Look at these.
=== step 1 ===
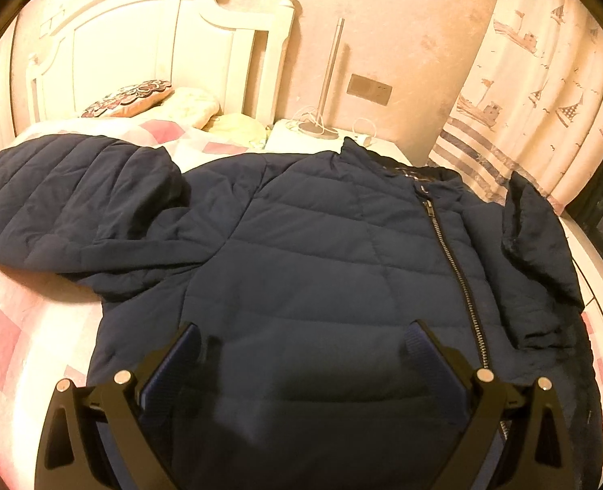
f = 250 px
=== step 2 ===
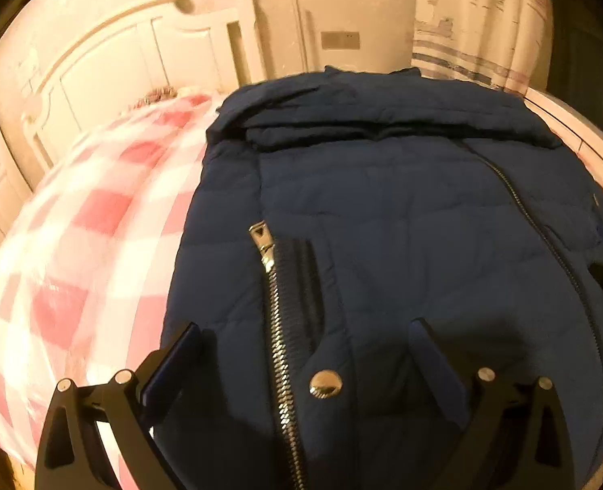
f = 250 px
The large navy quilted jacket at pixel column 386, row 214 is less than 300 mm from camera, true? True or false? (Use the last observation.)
true

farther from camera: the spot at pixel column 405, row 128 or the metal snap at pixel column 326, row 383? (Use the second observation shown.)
spot at pixel column 405, row 128

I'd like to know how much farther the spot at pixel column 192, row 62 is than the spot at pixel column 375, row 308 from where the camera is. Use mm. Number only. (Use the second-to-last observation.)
561

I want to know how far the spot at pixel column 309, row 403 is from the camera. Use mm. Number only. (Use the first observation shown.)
109

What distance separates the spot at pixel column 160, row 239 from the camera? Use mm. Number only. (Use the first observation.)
148

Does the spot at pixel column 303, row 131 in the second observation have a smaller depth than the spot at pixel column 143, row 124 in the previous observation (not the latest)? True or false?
true

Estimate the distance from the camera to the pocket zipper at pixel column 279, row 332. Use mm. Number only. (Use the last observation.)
115

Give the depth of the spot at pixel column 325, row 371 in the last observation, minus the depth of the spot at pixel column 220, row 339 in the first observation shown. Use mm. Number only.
-23

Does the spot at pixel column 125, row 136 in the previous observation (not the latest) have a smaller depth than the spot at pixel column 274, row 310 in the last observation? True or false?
false

